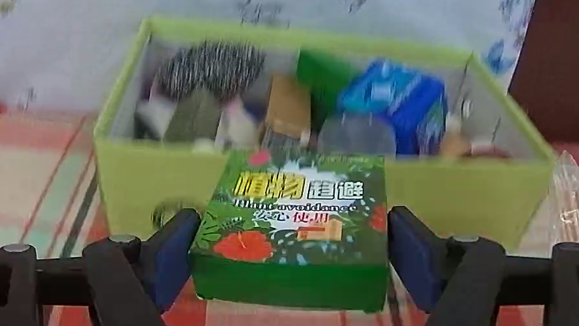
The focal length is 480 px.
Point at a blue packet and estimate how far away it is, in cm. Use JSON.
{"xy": [406, 97], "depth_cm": 30.4}
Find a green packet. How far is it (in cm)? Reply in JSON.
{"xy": [294, 226], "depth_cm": 13.3}
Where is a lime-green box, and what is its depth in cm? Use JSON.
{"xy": [486, 197], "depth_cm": 27.6}
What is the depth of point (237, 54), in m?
0.349
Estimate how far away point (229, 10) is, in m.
0.369
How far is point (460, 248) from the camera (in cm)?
10.2
